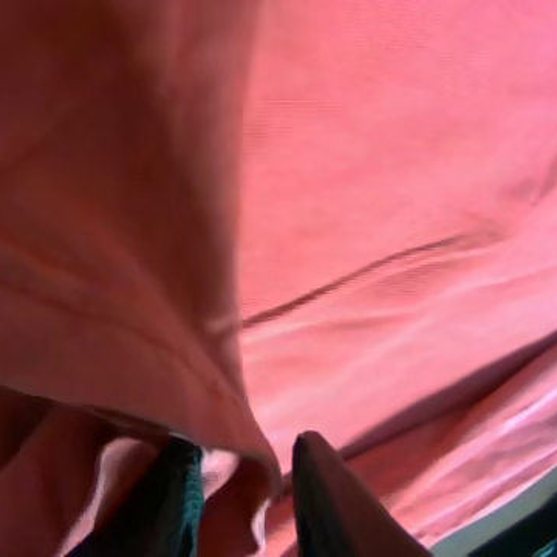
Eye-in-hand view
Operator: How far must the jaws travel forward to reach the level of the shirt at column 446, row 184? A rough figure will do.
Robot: Close to 0.06 meters.
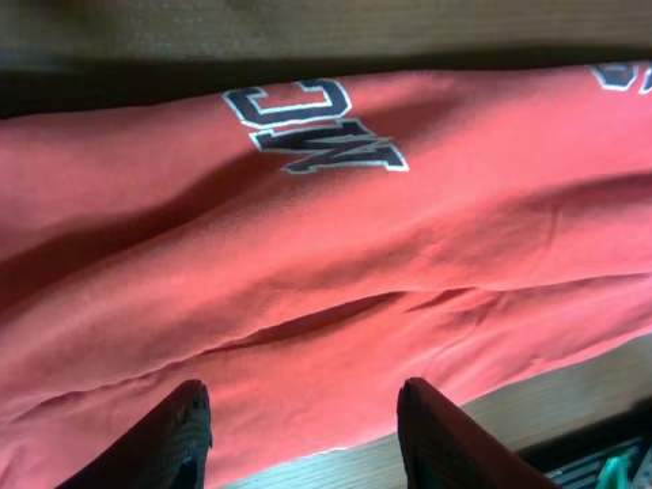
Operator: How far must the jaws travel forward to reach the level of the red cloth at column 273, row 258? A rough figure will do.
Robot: Close to 0.05 meters.
